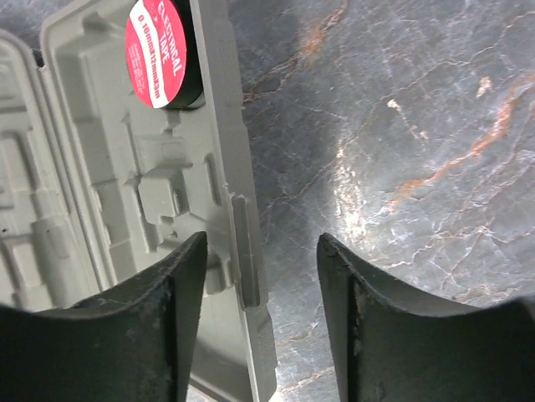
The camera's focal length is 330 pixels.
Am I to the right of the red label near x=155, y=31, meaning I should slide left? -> Yes.
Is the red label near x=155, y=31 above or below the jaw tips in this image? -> In the image, the red label near x=155, y=31 is above the jaw tips.
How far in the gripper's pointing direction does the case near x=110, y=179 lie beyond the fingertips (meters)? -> 0.057 m.
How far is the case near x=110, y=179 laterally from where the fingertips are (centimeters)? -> 9.2 cm to the left, more or less.
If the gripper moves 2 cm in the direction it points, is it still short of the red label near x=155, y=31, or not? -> Yes.
